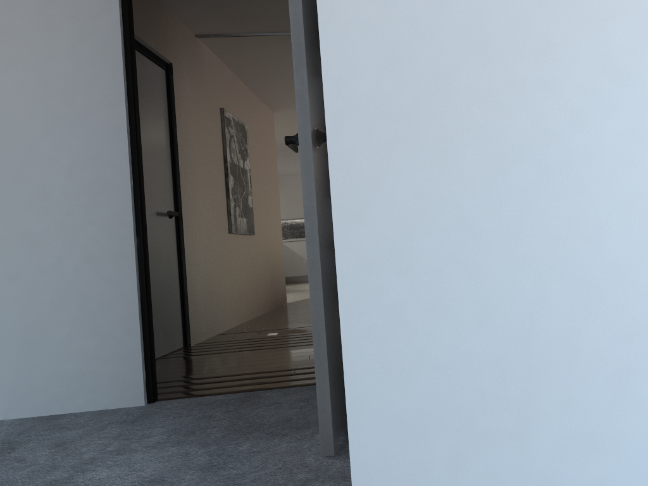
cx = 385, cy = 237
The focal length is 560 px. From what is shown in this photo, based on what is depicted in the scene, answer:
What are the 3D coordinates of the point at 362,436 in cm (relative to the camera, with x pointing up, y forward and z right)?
(-37, 105, -4)

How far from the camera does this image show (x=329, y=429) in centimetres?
164

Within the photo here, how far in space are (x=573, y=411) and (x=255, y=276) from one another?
202 inches

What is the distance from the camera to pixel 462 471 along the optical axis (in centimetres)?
104

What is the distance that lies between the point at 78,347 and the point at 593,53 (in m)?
2.33

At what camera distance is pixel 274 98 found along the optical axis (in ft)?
21.8

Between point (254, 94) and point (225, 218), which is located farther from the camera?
point (254, 94)

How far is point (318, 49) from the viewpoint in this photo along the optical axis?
1.94m

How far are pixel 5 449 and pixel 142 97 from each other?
2.45 m

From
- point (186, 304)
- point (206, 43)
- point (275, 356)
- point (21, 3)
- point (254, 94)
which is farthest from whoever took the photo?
point (254, 94)

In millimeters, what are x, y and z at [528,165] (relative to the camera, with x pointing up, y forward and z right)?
(135, 1047, 270)

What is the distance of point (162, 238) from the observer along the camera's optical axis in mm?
3837

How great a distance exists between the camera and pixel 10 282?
2.37 m

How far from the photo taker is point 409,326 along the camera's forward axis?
105cm

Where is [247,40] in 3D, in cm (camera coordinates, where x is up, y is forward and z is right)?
(171, 483, -120)

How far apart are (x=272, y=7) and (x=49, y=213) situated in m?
2.54

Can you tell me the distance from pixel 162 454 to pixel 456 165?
139 cm

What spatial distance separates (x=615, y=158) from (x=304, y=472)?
1147 mm

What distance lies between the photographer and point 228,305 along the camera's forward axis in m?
4.96

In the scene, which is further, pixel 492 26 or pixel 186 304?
pixel 186 304

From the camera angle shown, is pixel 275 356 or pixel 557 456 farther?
pixel 275 356

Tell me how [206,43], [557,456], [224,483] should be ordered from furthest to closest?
1. [206,43]
2. [224,483]
3. [557,456]

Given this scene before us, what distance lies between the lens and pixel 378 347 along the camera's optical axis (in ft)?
3.45
